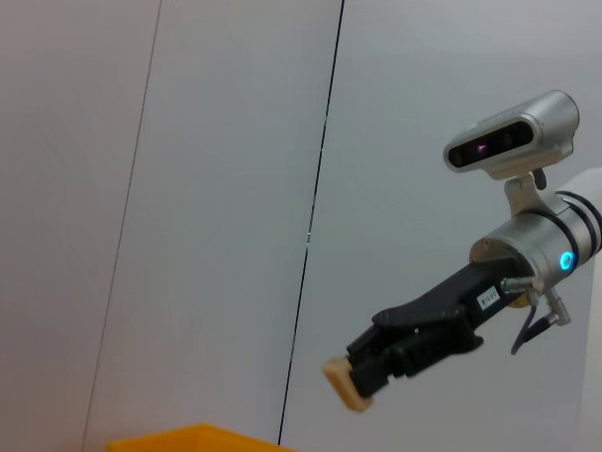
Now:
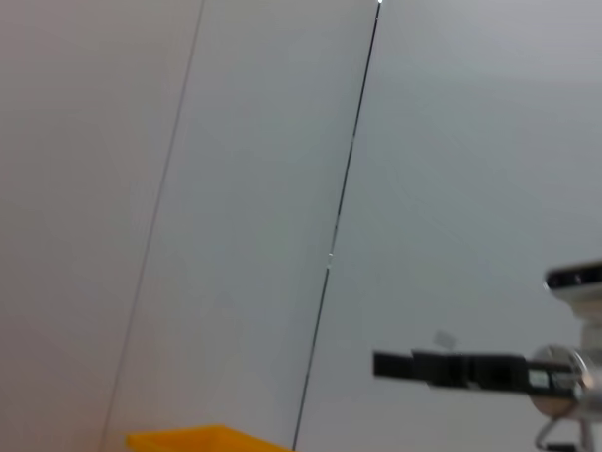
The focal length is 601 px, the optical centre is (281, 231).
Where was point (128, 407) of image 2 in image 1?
[107, 414]
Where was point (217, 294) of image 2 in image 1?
[193, 292]
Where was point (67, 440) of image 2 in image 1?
out of view
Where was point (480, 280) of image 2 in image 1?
[457, 262]
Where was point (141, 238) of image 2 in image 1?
[111, 239]
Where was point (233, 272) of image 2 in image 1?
[208, 268]
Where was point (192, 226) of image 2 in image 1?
[164, 224]
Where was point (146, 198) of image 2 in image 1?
[114, 198]
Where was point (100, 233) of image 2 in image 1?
[68, 237]
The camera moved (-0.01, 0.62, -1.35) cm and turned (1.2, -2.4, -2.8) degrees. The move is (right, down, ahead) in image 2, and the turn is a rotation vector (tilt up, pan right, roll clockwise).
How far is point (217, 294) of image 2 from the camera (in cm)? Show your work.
Same point in image 1: (193, 292)
Lens distortion: small
Without the rotation = (193, 292) rotated by (-1.2, 2.4, 2.8) degrees = (215, 301)
Disparity in y = 301 - 294 = 7 px, too small to triangulate
Depth by eye ~ 73.4 cm
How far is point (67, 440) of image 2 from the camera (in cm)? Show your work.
Same point in image 1: out of view, so can't triangulate
Depth by eye ~ 56.5 cm
